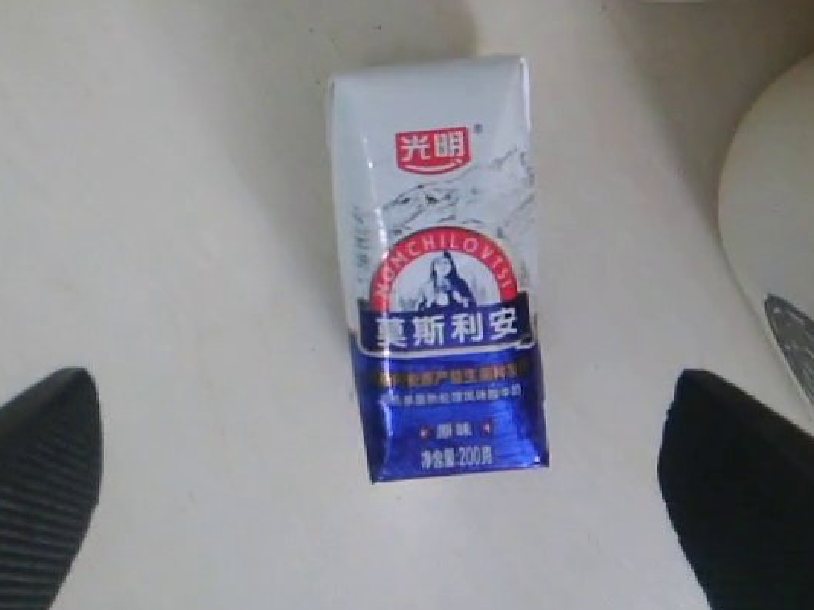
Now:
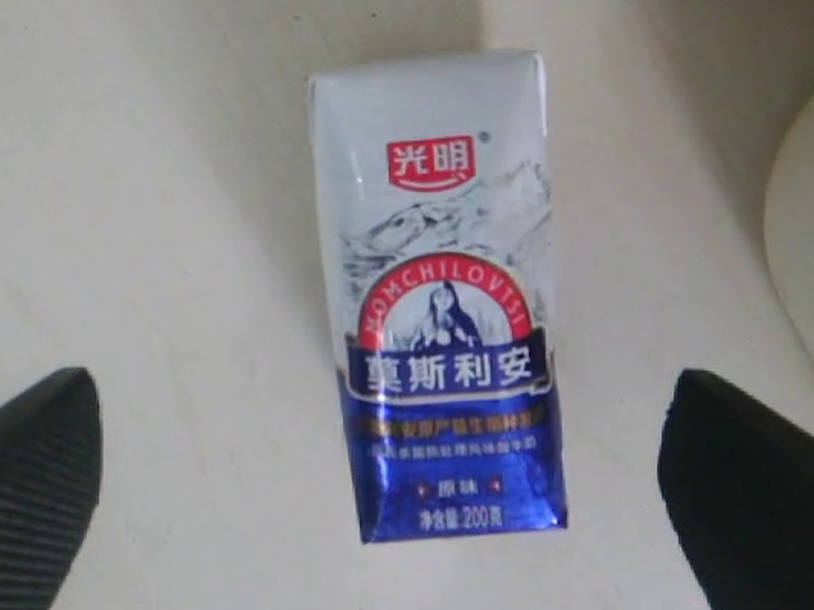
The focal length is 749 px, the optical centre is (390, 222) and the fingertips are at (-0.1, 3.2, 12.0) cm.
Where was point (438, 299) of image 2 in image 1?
[438, 266]
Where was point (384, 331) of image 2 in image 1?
[392, 295]
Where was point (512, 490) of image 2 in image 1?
[501, 432]
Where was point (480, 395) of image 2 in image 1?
[474, 349]
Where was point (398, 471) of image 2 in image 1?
[403, 417]
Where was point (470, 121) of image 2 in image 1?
[466, 115]
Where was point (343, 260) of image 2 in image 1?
[356, 234]
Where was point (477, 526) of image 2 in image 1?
[471, 465]
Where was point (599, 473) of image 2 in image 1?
[577, 433]
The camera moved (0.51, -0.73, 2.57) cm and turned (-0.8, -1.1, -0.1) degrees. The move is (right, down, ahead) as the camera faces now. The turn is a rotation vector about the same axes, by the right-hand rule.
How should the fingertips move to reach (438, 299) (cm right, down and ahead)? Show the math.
Same point in image 1: (438, 266)
Lens distortion: small
Corrected for the turn = (438, 266) rotated by (0.8, 1.1, 0.1) degrees = (452, 256)
Parallax in y = 256 - 299 = -43 px
Pixels from centre = 256 - 222 = 34 px
Depth = (focal length · move down - pixels from centre · move ahead) / parallax = (749 · (-0.73) - 34 · 2.57) / (-43) = (-546.77 - 87.38) / (-43) = -634.15 / (-43) = 14.7 cm
Right of the camera = (x - centre x) · depth / focal length = (438 - 390) · 14.7 / 749 = 0.9 cm
Down from the camera = (y - centre y) · depth / focal length = (299 - 222) · 14.7 / 749 = 1.5 cm
From the fingertips = (right, down, depth) - fingertips = (0.9, 1.5, 14.7) - (-0.1, 3.2, 12.0) = (1.0, -1.7, 2.7) cm
Between the fingers? no
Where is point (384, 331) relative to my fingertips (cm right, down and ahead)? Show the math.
Same point in image 1: (392, 295)
Lens distortion: small
Corrected for the turn = (392, 295) rotated by (0.8, 1.1, 0.1) degrees = (406, 284)
Parallax in y = 284 - 331 = -47 px
Pixels from centre = 284 - 222 = 62 px
Depth = (focal length · move down - pixels from centre · move ahead) / parallax = (749 · (-0.73) - 62 · 2.57) / (-47) = (-546.77 - 159.34) / (-47) = -706.11 / (-47) = 15.0 cm
Right of the camera = (x - centre x) · depth / focal length = (384 - 390) · 15.0 / 749 = -0.1 cm
Down from the camera = (y - centre y) · depth / focal length = (331 - 222) · 15.0 / 749 = 2.2 cm
From the fingertips = (right, down, depth) - fingertips = (-0.1, 2.2, 15.0) - (-0.1, 3.2, 12.0) = (0.0, -1.0, 3.0) cm
Between the fingers? no
